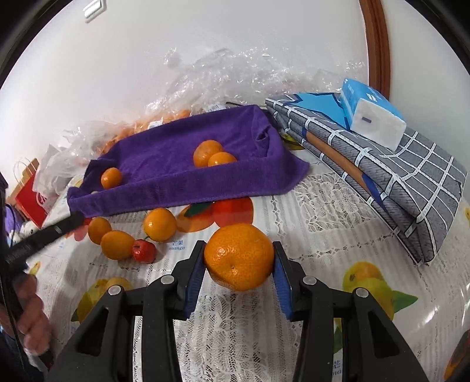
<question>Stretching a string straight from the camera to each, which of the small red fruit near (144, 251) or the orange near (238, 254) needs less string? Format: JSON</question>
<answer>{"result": "the orange"}</answer>
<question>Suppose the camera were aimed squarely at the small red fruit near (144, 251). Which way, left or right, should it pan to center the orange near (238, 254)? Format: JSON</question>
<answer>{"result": "right"}</answer>
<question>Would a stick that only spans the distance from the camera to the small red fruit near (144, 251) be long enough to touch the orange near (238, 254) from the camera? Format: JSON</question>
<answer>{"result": "yes"}</answer>
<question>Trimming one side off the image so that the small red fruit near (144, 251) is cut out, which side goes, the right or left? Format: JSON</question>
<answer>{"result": "left"}</answer>
